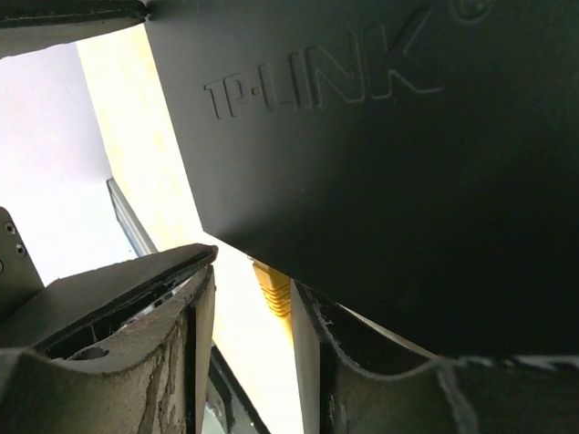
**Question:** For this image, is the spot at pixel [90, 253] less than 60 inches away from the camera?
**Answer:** yes

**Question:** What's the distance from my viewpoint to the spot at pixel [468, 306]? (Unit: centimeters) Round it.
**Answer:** around 6 centimeters

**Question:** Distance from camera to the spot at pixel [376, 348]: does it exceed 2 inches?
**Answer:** yes

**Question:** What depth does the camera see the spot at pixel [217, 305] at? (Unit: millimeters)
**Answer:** around 288 millimeters

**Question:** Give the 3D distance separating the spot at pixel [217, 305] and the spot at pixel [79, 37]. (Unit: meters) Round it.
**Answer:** around 0.20 meters

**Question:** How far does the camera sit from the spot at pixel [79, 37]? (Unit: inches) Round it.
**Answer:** around 5 inches

